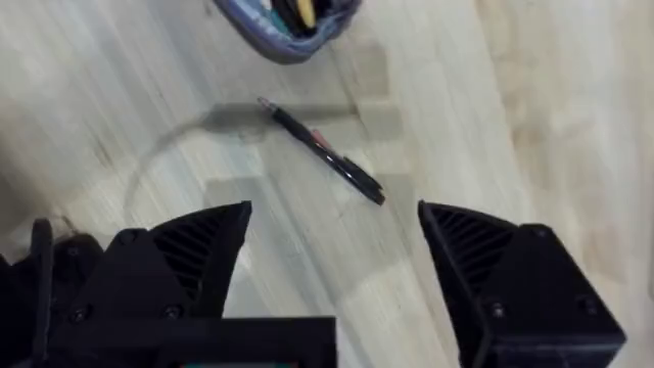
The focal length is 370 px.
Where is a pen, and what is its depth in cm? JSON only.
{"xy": [327, 153], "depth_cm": 33.0}
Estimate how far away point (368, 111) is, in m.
0.332
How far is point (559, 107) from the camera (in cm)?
36.5
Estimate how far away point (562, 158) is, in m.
0.380
